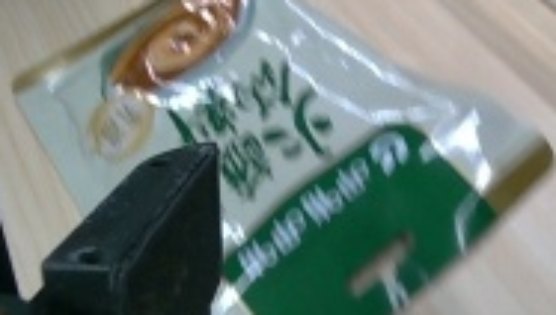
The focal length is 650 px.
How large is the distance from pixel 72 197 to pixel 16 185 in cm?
2.8

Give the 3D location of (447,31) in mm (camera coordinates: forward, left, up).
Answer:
(238, -65, 48)

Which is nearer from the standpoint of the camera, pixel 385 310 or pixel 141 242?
pixel 141 242

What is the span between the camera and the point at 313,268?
186 mm

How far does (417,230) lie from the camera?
184 millimetres

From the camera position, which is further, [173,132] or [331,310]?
[173,132]

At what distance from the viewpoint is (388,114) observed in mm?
206

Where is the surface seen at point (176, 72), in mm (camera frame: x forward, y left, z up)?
(244, 36, 31)

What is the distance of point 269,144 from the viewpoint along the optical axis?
0.217 meters

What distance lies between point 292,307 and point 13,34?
203 mm

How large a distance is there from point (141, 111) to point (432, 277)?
0.399ft

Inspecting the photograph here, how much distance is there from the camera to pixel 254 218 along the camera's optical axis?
0.663ft

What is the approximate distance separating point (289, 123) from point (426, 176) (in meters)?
0.052

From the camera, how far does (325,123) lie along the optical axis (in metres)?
0.214

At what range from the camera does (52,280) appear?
69 mm

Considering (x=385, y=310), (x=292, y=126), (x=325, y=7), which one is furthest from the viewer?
(x=325, y=7)

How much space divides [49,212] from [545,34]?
0.188m

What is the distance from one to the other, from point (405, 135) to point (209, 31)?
9.1cm

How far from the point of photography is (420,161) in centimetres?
19.2

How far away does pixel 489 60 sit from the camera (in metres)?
0.224

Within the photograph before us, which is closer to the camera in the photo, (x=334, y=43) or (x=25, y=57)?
(x=334, y=43)

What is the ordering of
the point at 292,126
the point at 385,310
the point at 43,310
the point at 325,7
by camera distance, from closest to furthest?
the point at 43,310 < the point at 385,310 < the point at 292,126 < the point at 325,7

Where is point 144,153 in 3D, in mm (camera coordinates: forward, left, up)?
(232, 45, 2)
